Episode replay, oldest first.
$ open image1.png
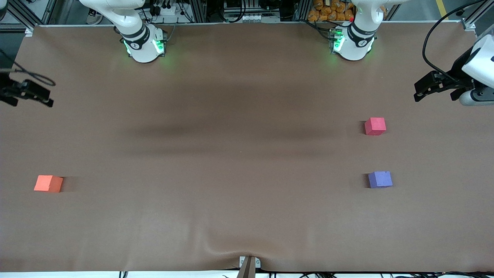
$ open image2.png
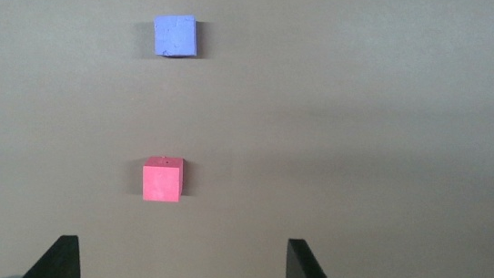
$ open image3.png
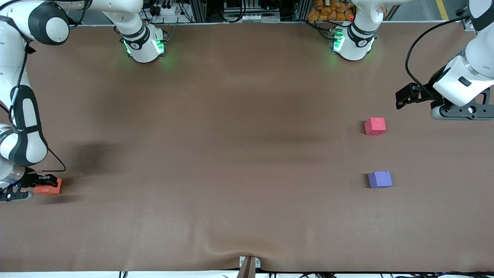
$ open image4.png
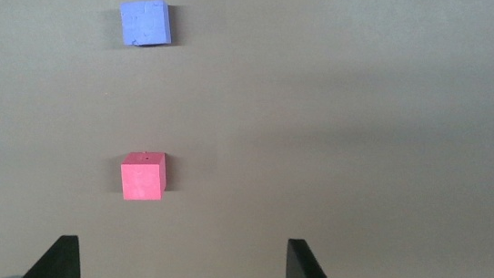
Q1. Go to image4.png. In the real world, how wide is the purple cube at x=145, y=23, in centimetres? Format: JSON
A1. {"result_cm": 6.8}

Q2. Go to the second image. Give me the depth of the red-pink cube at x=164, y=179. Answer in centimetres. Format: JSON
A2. {"result_cm": 57.7}

